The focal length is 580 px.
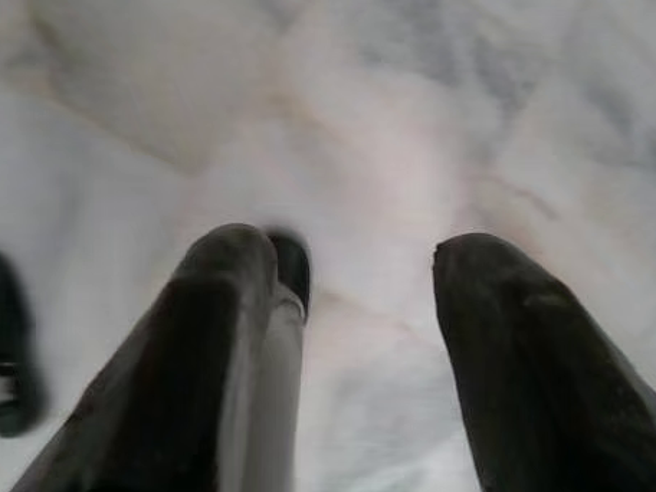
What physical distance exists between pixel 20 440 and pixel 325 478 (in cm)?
33.5

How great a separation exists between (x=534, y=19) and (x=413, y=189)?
0.245 metres

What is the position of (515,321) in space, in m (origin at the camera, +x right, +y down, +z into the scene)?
(0.022, 0.009, 0.070)

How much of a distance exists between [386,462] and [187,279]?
0.658 meters

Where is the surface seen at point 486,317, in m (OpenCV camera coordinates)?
(0.020, 0.009, 0.076)

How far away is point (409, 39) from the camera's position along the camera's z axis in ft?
2.147

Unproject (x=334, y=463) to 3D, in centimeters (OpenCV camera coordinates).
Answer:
(0.6, 24.6, 67.3)

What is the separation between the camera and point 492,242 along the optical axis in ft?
0.302

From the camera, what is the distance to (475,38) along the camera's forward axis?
0.665 metres

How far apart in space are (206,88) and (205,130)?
0.150 feet

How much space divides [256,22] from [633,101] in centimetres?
45.5

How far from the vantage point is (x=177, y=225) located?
0.632 metres

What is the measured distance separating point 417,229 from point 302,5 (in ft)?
0.927

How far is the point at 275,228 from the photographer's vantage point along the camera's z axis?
2.123ft

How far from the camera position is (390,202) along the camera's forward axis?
2.179ft

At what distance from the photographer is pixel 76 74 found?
0.607 m

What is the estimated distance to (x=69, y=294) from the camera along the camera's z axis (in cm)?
62.2

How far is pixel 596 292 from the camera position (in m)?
0.711
